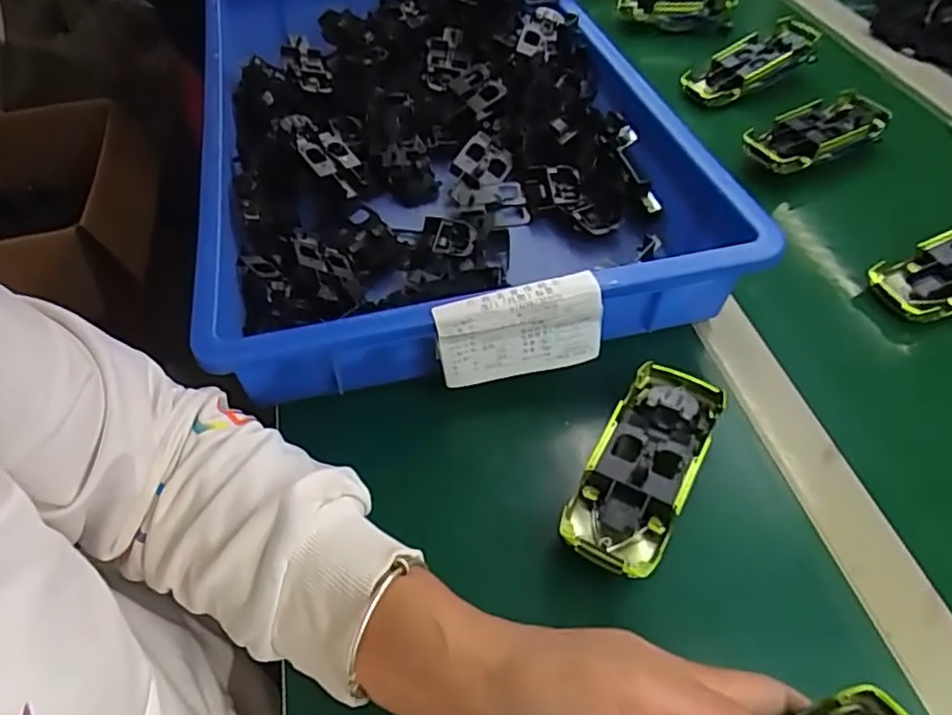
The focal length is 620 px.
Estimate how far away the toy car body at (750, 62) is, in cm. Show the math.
Edges: (686, 96), (815, 28)
True size ~ 15.1 cm
Size in the image = sqrt((815 - 686)**2 + (96 - 28)**2) = 146 px
Distance from the camera = focal length * true size / size in the image = 620 * 15.1 / 146 = 64.1 cm
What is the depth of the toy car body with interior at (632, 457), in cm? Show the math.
Edges: (684, 372), (598, 565)
True size ~ 12.2 cm
Size in the image = sqrt((684 - 598)**2 + (565 - 372)**2) = 211 px
Distance from the camera = focal length * true size / size in the image = 620 * 12.2 / 211 = 35.8 cm
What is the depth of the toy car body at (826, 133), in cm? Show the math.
Edges: (753, 159), (882, 105)
True size ~ 12.6 cm
Size in the image = sqrt((882 - 753)**2 + (159 - 105)**2) = 140 px
Distance from the camera = focal length * true size / size in the image = 620 * 12.6 / 140 = 55.8 cm
